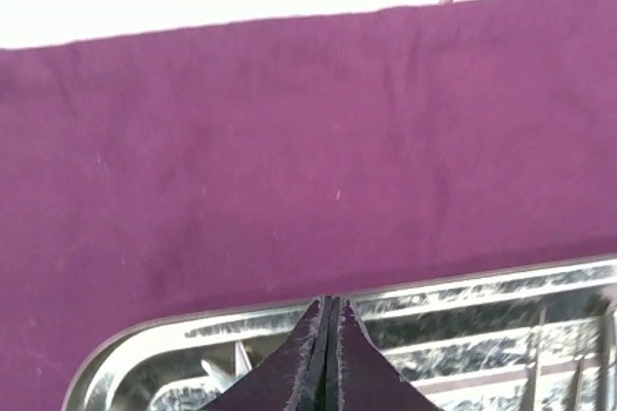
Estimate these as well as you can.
| the purple cloth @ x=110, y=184 sideways correction | Left: 8 cm. |
| the purple cloth distance from viewpoint | 19 cm. |
